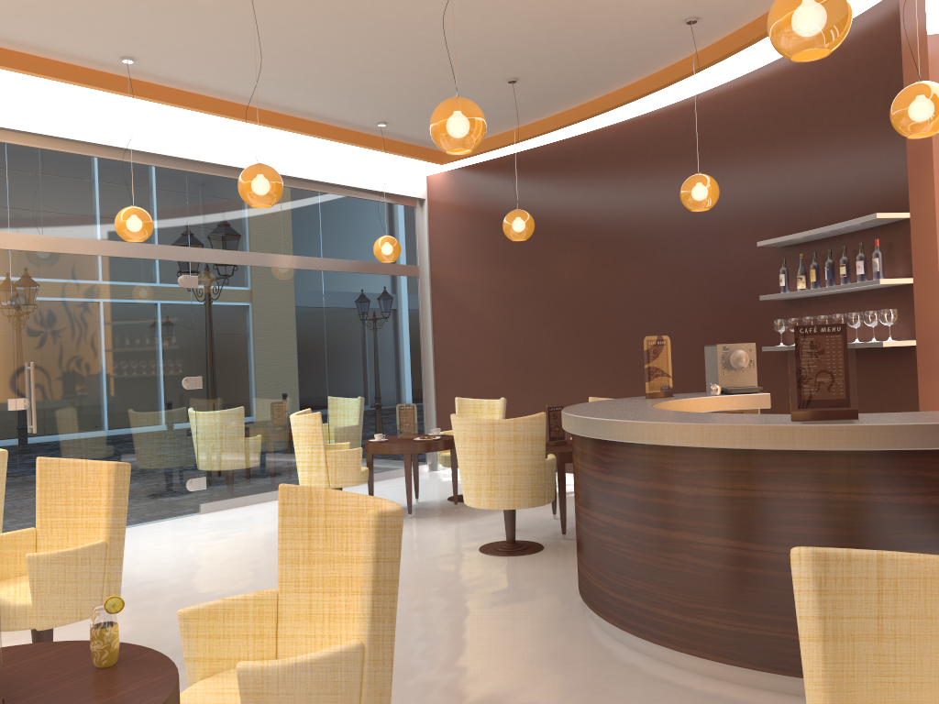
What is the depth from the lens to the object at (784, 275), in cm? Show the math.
Edge pixels: (783, 257), (784, 292)
Physical size across the line of sight: about 28.4 cm
Size in the image = sqrt((784 - 783)^2 + (292 - 257)^2) = 35 px
Focal length: about 810 px
Distance from the camera = focal length * physical size / size in the image = 810 * 28.4 / 35 = 657.3 cm
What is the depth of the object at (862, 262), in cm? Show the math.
Edge pixels: (860, 242), (862, 282)
Physical size across the line of sight: about 28.4 cm
Size in the image = sqrt((862 - 860)^2 + (282 - 242)^2) = 40 px
Distance from the camera = focal length * physical size / size in the image = 810 * 28.4 / 40 = 575.1 cm
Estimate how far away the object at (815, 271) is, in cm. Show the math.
Edge pixels: (813, 253), (815, 289)
Physical size across the line of sight: about 27.6 cm
Size in the image = sqrt((815 - 813)^2 + (289 - 253)^2) = 36 px
Distance from the camera = focal length * physical size / size in the image = 810 * 27.6 / 36 = 621.0 cm
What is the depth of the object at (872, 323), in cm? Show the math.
Edge pixels: (870, 310), (872, 342)
Physical size across the line of sight: about 22.8 cm
Size in the image = sqrt((872 - 870)^2 + (342 - 310)^2) = 32 px
Distance from the camera = focal length * physical size / size in the image = 810 * 22.8 / 32 = 577.1 cm
